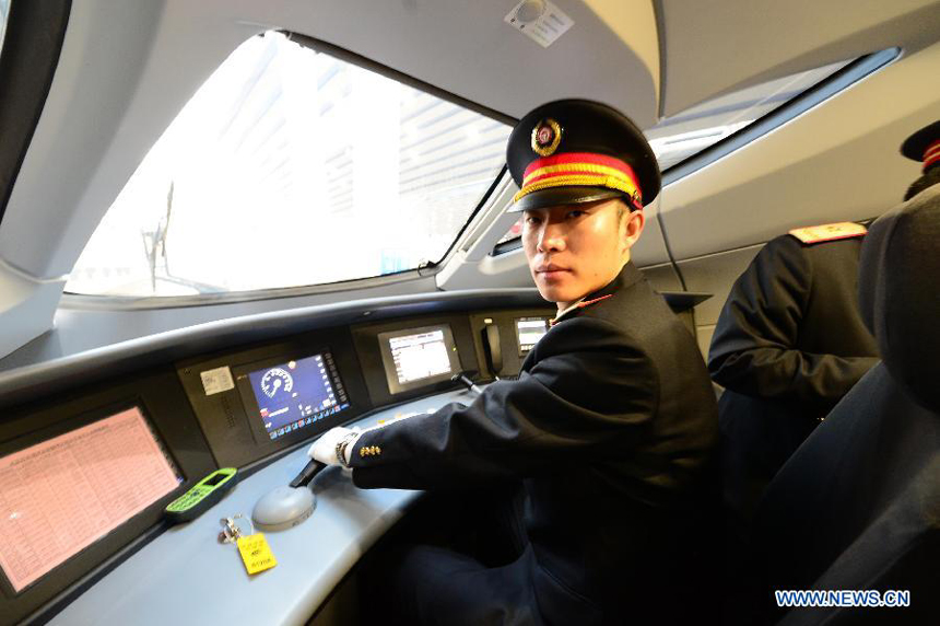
Work out how long the black cap of second man @ (580, 157) is. (in cm)
Answer:
26.6
When you look at this picture and think about how far things are from the camera, which would you say is nearer, the dark uniform jacket @ (785, 356) or the black cap of second man @ (580, 157)?
Answer:
black cap of second man
how long is the thing, the red and gold hat band @ (580, 174)
(in cm)
Answer:
18.7
